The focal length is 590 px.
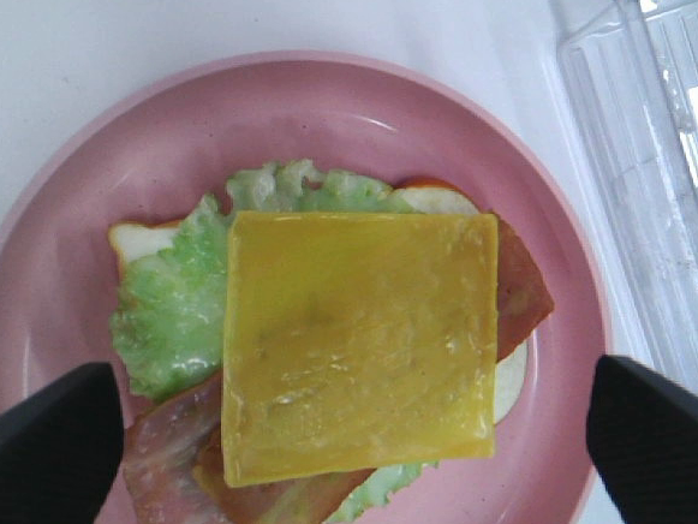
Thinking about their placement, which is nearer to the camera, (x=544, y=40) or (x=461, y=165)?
(x=461, y=165)

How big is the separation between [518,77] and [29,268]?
0.628 ft

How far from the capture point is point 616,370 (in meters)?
0.11

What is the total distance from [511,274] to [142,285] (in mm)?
118

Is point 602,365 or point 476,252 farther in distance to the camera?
point 476,252

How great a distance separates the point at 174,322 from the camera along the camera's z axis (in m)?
0.18

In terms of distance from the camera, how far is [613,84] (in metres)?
0.25

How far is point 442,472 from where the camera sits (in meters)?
0.23

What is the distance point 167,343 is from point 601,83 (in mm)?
201

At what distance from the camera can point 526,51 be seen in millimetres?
241

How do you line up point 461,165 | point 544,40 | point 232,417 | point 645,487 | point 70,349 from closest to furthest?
point 645,487 → point 232,417 → point 70,349 → point 461,165 → point 544,40

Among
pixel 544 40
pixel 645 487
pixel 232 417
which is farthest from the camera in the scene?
pixel 544 40

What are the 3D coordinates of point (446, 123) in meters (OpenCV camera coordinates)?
(0.034, -0.048, 0.205)

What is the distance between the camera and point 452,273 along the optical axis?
0.613ft

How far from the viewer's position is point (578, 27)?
0.25 meters

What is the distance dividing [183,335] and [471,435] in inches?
3.74

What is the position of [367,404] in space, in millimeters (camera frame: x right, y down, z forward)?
(5, 43, 181)

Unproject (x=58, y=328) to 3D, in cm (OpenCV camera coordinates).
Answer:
(-9.2, 2.1, 19.0)

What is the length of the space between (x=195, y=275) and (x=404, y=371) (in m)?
0.07

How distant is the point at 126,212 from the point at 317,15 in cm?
9.9

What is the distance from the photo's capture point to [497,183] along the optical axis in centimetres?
21.3

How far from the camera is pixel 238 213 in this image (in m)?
0.18

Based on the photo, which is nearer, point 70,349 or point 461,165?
point 70,349
